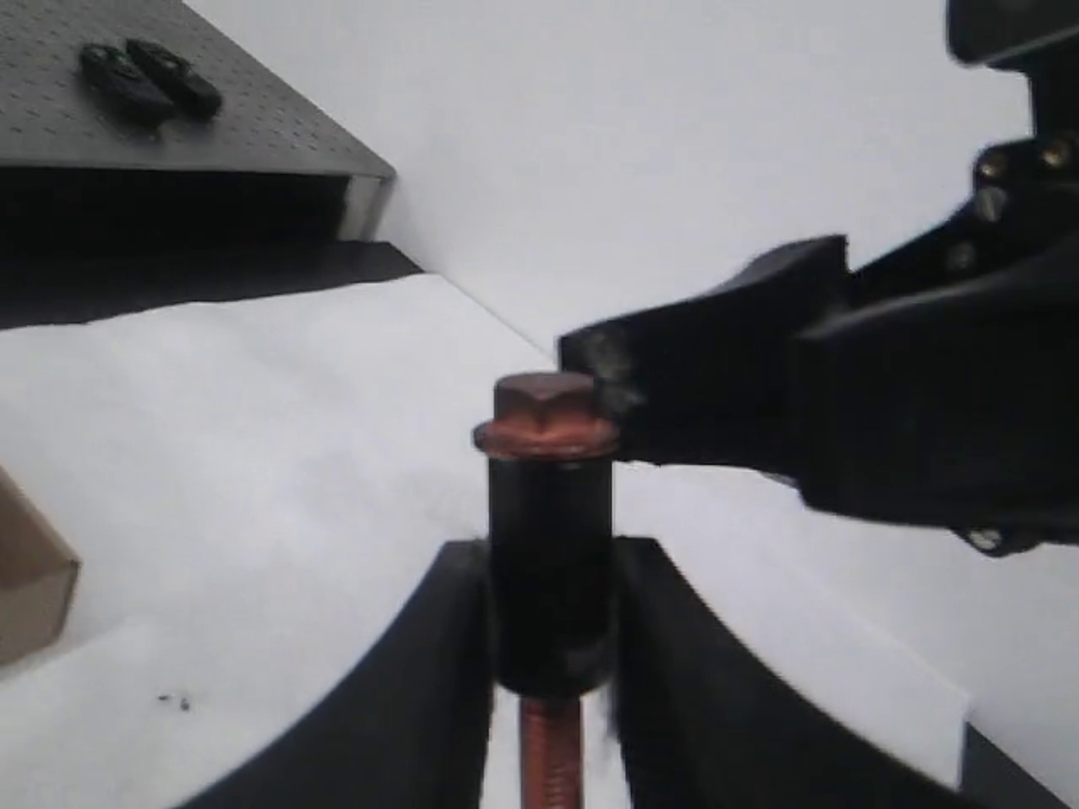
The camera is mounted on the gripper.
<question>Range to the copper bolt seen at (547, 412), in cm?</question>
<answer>Somewhere near 10.7 cm.</answer>
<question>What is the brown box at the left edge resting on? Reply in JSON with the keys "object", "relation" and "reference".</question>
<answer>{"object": "brown box", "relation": "on", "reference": "white sheet"}</answer>
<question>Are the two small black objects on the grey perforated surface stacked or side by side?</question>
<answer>Side by side</answer>
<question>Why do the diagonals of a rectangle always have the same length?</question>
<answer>Each diagonal is the hypotenuse of a right triangle with the same two side lengths, so they must be equal.</answer>
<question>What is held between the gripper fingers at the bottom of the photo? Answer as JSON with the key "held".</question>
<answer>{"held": "a reddish copper-coloured bolt with a black sleeve"}</answer>
